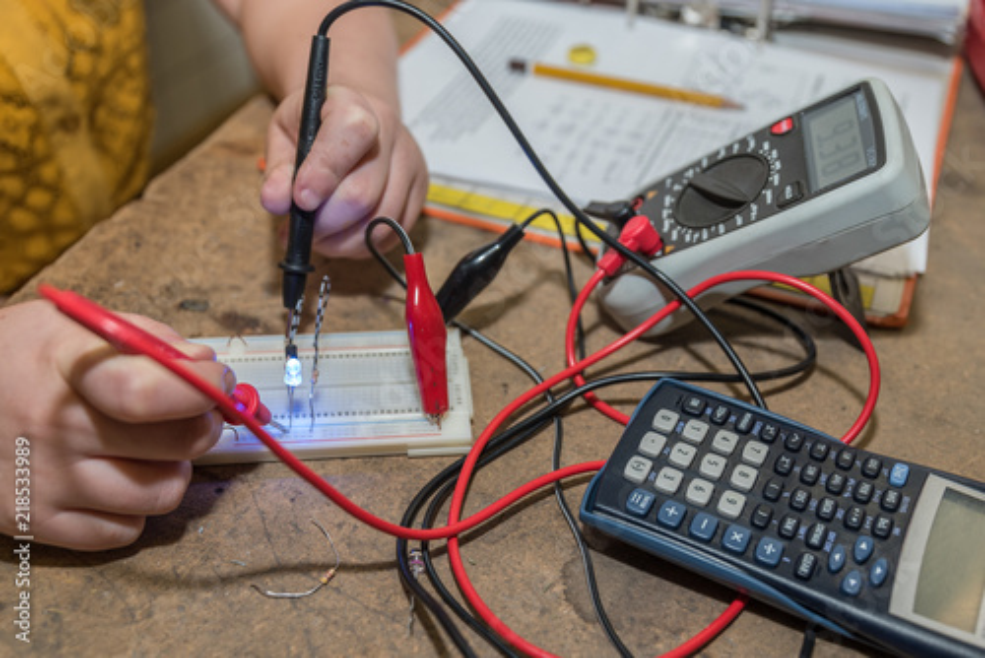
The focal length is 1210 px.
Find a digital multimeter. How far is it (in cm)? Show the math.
Location: (781, 201)
Edge pixels: (599, 288), (911, 142)
Span in the image = √((911 − 599)² + (288 − 142)²) = 344 px
Physical span ≈ 15.7 cm
Distance = focal length × physical span ÷ span in the image = 1210 × 15.7 ÷ 344 = 55.2 cm
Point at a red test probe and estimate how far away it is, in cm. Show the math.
Location: (146, 345)
Edge pixels: (38, 286), (286, 428)
Span in the image = √((286 − 38)² + (428 − 286)²) = 286 px
Physical span ≈ 9.9 cm
Distance = focal length × physical span ÷ span in the image = 1210 × 9.9 ÷ 286 = 41.9 cm
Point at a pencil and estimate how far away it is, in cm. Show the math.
Location: (625, 85)
Edge pixels: (511, 64), (741, 105)
Span in the image = √((741 − 511)² + (105 − 64)²) = 234 px
Physical span ≈ 14.7 cm
Distance = focal length × physical span ÷ span in the image = 1210 × 14.7 ÷ 234 = 76.0 cm
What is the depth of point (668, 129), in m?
0.725
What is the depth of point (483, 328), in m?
0.598
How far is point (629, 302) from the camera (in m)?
0.577
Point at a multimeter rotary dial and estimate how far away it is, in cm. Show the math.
Location: (722, 190)
Edge pixels: (676, 219), (767, 162)
Span in the image = √((767 − 676)² + (219 − 162)²) = 107 px
Physical span ≈ 5.1 cm
Distance = focal length × physical span ÷ span in the image = 1210 × 5.1 ÷ 107 = 57.7 cm
